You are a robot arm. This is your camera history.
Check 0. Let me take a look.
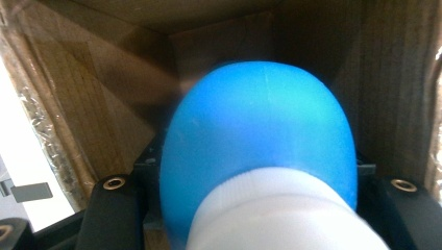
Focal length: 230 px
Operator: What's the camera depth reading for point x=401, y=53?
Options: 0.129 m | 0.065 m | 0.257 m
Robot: 0.065 m
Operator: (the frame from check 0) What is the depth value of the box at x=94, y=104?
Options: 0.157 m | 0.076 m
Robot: 0.076 m
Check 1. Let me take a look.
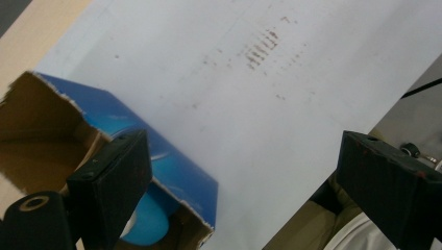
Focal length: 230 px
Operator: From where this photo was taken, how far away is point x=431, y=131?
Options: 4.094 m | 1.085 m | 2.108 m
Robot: 1.085 m
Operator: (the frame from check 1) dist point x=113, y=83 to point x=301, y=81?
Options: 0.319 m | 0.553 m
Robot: 0.319 m
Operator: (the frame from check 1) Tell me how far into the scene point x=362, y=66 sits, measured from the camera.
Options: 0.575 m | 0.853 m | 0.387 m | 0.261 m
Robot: 0.387 m
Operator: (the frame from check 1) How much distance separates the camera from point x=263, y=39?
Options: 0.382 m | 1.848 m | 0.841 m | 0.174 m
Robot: 0.382 m
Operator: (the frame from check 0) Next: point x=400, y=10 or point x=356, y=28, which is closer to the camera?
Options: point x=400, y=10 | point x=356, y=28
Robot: point x=400, y=10
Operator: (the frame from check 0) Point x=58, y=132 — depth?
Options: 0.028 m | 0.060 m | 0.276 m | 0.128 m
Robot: 0.060 m
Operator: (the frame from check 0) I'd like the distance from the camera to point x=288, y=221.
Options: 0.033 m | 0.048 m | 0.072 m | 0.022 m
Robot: 0.048 m
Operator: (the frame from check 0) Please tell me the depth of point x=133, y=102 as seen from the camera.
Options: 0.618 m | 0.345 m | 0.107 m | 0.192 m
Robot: 0.107 m
